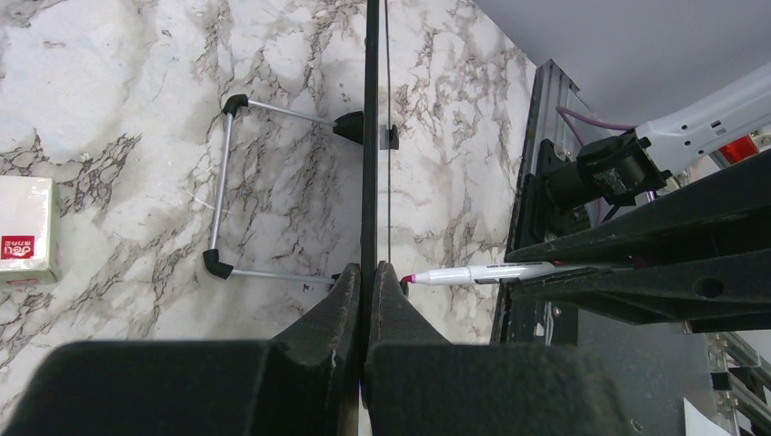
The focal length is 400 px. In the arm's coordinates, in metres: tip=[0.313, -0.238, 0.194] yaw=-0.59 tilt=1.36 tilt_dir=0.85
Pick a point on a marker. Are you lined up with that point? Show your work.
Marker: pixel (491, 276)
Going straight down, the gripper lands at: (246, 340)
Error right in the image ~ 0.079 m
Error up in the image ~ 0.015 m
Image right, in the arm's axes = (cos(yaw), sin(yaw)) = (cos(-0.59), sin(-0.59)) = (0.831, -0.556)
Image up, in the arm's axes = (-sin(yaw), cos(yaw)) = (0.556, 0.831)
Move = error right * image right + error up * image up = 0.079 * (0.831, -0.556) + 0.015 * (0.556, 0.831) = (0.074, -0.031) m
Goal = tip + move = (0.313, -0.238) + (0.074, -0.031) = (0.387, -0.269) m
Length of the move = sqrt(0.074**2 + (-0.031)**2) = 0.080 m
Lined up (within 0.02 m)? 0.080 >= 0.02, so no
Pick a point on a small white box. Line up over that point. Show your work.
Small white box: pixel (27, 193)
Going straight down, the gripper lands at: (246, 340)
Error right in the image ~ -0.138 m
Error up in the image ~ 0.062 m
Image right, in the arm's axes = (cos(yaw), sin(yaw)) = (cos(-0.59), sin(-0.59)) = (0.831, -0.556)
Image up, in the arm's axes = (-sin(yaw), cos(yaw)) = (0.556, 0.831)
Move = error right * image right + error up * image up = -0.138 * (0.831, -0.556) + 0.062 * (0.556, 0.831) = (-0.080, 0.128) m
Goal = tip + move = (0.313, -0.238) + (-0.080, 0.128) = (0.233, -0.110) m
Length of the move = sqrt((-0.080)**2 + 0.128**2) = 0.151 m
Lined up before moving (within 0.02 m)? 0.151 >= 0.02, so no
